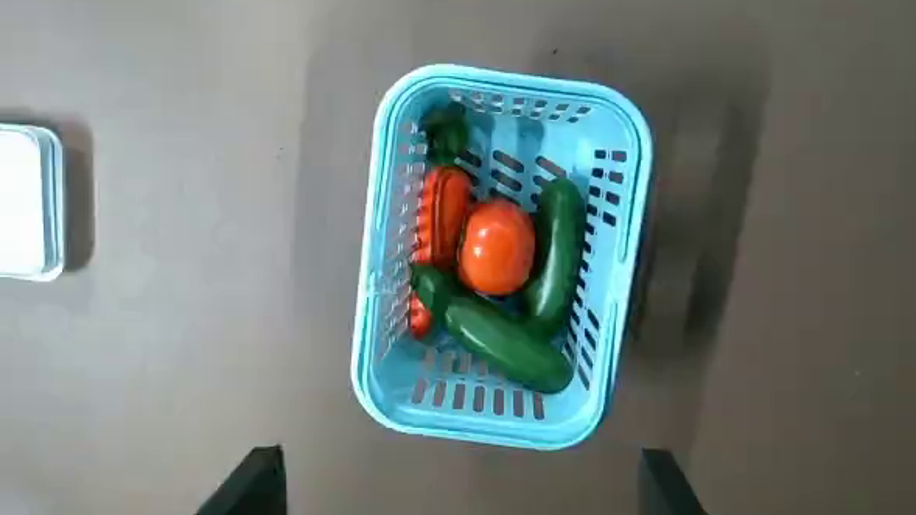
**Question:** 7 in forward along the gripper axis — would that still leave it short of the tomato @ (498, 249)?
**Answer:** Yes

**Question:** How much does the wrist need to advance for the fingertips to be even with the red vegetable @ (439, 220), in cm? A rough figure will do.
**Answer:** 39 cm ahead.

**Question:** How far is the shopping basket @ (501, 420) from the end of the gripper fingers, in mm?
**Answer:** The fingertips are 326 mm from the shopping basket @ (501, 420).

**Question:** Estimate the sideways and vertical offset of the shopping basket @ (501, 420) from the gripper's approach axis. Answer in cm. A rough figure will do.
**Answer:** The in-plane displacement from the gripper axis to the shopping basket @ (501, 420) amounts to 1 cm right and 12 cm down.

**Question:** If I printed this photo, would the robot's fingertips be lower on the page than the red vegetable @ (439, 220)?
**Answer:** Yes.

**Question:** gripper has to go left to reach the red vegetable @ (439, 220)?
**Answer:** Yes

